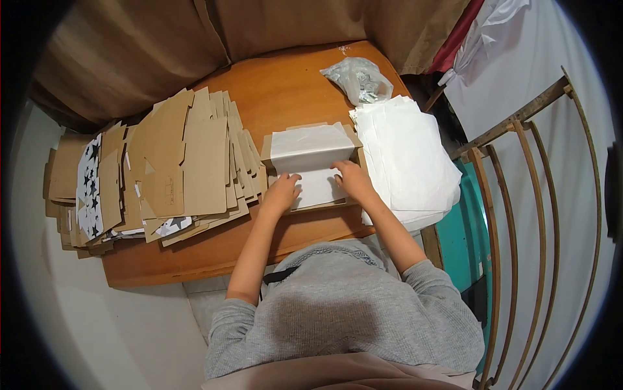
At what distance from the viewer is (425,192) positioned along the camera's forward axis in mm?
544

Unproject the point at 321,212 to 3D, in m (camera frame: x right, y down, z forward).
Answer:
(0.013, 0.054, 0.558)

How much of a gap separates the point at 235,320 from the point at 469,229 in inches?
37.21

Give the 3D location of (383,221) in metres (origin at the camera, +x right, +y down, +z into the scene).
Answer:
(0.138, 0.058, 0.391)

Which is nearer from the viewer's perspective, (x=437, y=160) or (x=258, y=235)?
(x=258, y=235)

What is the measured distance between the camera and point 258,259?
1.207 feet

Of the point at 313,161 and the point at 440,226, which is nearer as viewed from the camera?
the point at 313,161

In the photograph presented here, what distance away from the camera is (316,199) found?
562 millimetres

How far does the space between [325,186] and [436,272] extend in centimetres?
37.4

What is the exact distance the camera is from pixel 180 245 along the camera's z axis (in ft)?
1.634

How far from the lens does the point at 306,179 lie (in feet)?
1.894

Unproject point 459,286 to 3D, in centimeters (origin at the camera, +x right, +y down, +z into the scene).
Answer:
(65.6, 43.0, 66.4)

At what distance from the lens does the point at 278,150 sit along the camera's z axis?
0.503 metres

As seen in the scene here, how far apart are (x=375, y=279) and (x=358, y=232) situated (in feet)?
1.070

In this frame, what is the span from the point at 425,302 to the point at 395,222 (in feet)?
0.656

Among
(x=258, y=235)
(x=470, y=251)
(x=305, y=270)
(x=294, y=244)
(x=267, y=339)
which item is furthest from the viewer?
(x=470, y=251)

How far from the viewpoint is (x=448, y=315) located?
17.6 centimetres

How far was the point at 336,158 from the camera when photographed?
599 millimetres

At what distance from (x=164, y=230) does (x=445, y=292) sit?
0.657 metres

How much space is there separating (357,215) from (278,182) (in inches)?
9.71

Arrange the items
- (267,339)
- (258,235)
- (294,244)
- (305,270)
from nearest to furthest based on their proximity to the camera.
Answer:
(267,339) → (305,270) → (258,235) → (294,244)

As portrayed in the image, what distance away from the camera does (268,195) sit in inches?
16.61

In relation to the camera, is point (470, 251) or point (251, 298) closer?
point (251, 298)
